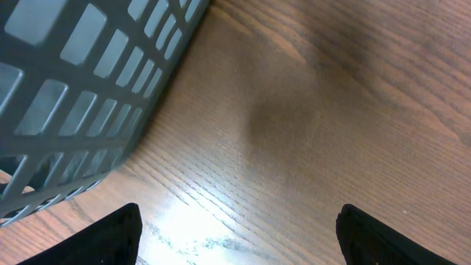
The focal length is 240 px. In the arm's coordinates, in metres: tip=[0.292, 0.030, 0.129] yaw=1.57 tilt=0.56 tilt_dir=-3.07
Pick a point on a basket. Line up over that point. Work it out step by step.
Basket: pixel (81, 87)
Spot straight below the gripper: (243, 181)
Error right in the picture: about -0.077 m
Error up in the picture: about 0.057 m
Picture right, in the arm's axes = (cos(yaw), sin(yaw)) = (cos(1.57), sin(1.57)) = (0.001, 1.000)
Picture up, in the arm's axes = (-sin(yaw), cos(yaw)) = (-1.000, 0.001)
Move = error right * picture right + error up * picture up = -0.077 * (0.001, 1.000) + 0.057 * (-1.000, 0.001) = (-0.057, -0.077) m
Target = tip + move = (0.292, 0.030) + (-0.057, -0.077) = (0.235, -0.047) m
Distance to move = sqrt((-0.057)^2 + (-0.077)^2) = 0.096 m
Lined up already (within 0.02 m)? 0.096 >= 0.02, so no
